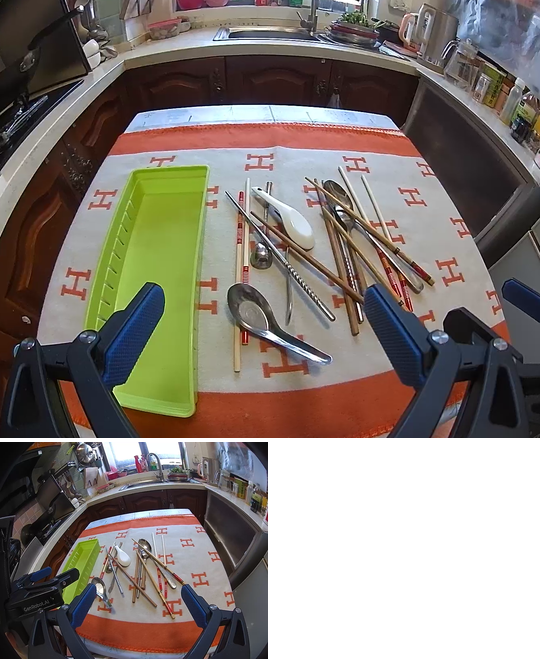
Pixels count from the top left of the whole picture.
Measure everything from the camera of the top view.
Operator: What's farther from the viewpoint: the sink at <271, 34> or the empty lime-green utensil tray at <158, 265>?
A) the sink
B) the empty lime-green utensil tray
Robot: A) the sink
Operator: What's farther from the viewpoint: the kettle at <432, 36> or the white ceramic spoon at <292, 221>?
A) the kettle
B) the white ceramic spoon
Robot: A) the kettle
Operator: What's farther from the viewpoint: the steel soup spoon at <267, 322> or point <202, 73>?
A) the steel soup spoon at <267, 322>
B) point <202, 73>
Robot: B) point <202, 73>
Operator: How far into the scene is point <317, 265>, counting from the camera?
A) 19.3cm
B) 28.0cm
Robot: B) 28.0cm
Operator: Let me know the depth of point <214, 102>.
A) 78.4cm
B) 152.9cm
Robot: A) 78.4cm
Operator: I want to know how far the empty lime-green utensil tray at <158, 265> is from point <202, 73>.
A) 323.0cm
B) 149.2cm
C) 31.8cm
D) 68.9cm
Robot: D) 68.9cm
